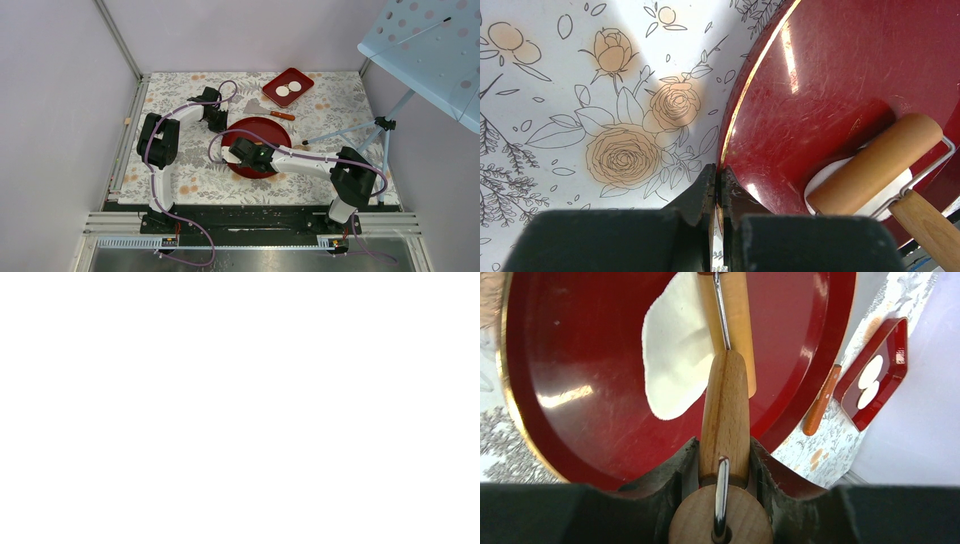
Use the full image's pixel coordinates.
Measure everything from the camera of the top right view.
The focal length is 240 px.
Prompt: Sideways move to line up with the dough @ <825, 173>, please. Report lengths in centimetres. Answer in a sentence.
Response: Taken left-right from the claw, the dough @ <825, 173> is located 8.2 centimetres right.

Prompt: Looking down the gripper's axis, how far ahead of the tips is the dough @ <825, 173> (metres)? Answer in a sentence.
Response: The forward distance from the fingertips along the tool axis to the dough @ <825, 173> is 0.018 metres.

